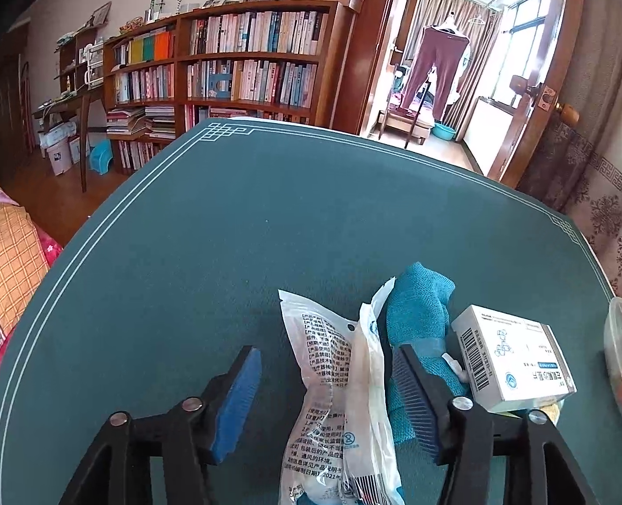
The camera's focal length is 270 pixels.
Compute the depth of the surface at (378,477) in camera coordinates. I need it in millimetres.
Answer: about 80 mm
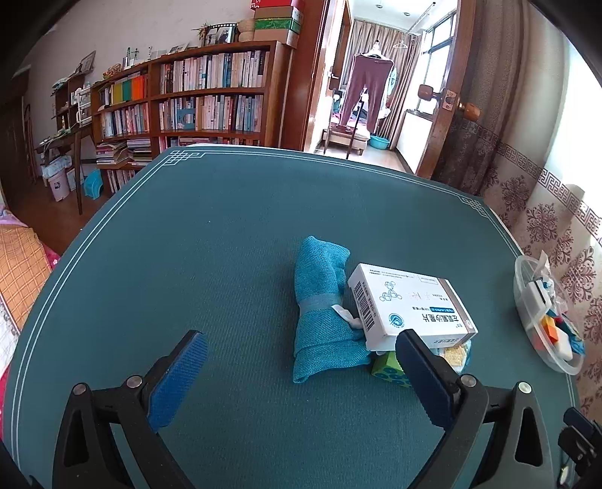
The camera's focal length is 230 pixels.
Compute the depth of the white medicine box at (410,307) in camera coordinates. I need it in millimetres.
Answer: about 143 mm
